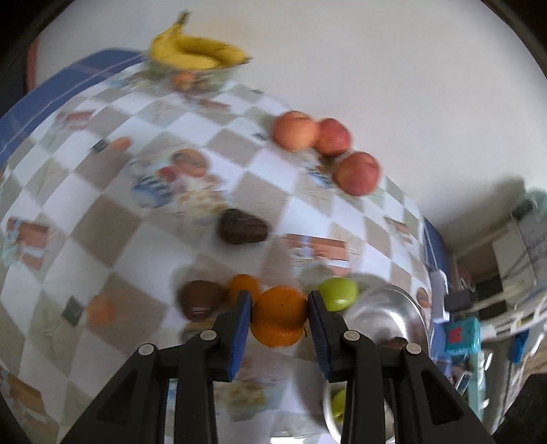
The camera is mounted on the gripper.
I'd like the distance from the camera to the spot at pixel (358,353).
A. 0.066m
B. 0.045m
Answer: A. 0.066m
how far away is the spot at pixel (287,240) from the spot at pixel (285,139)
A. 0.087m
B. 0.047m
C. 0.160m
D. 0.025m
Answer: C. 0.160m
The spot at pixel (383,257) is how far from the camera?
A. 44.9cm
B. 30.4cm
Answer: B. 30.4cm
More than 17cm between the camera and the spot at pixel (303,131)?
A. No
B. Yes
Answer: B. Yes
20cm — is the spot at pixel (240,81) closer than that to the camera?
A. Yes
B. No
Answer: B. No
